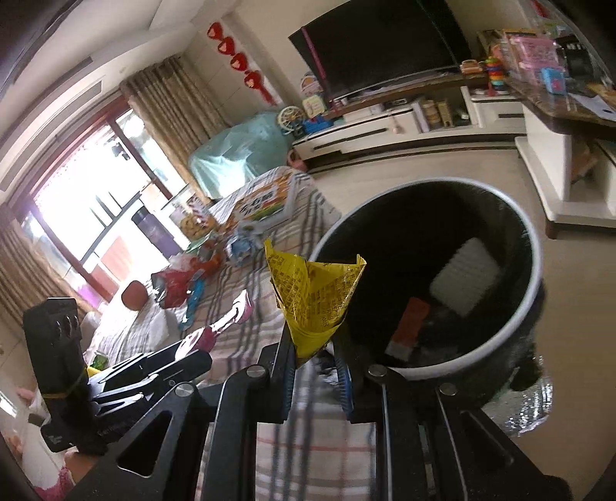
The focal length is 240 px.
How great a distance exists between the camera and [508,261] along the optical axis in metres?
0.158

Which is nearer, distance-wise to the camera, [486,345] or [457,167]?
[486,345]

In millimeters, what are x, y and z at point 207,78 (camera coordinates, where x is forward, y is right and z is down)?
(1928, -1222, -2178)

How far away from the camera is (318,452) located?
12.3cm

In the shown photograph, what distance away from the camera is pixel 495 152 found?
950 mm

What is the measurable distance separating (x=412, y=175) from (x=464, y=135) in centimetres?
47.4

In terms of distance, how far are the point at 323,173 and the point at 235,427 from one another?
199.8cm

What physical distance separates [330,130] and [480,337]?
179.2 centimetres

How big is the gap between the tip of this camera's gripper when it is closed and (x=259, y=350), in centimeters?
10.6

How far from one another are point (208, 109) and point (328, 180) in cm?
182.1

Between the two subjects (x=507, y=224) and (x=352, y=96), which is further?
(x=352, y=96)

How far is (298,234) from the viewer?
315mm

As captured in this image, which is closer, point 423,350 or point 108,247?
point 423,350

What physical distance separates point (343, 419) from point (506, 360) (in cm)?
10.7

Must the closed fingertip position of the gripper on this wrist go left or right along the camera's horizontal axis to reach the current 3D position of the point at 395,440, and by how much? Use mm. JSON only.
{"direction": "right", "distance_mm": 21}

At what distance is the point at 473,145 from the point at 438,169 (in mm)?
336

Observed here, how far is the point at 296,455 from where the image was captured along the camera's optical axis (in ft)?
0.407

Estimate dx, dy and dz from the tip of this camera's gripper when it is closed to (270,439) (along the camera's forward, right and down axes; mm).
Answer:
(11, -32, 92)

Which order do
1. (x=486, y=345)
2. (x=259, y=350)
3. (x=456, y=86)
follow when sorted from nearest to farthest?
(x=486, y=345) < (x=259, y=350) < (x=456, y=86)

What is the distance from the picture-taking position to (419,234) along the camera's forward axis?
0.788ft

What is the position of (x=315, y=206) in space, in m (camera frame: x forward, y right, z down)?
(0.385, 0.006, -0.096)

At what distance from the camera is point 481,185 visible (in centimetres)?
16.4

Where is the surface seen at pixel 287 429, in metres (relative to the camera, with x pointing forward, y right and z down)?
(0.140, -0.018, 0.117)

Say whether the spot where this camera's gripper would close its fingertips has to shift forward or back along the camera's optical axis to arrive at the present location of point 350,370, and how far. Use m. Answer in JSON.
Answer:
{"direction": "back", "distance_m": 0.053}

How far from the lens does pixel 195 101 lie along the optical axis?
1.993 m

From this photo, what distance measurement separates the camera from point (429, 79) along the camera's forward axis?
3.261 feet

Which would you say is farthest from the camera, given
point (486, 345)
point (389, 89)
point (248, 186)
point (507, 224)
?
point (389, 89)
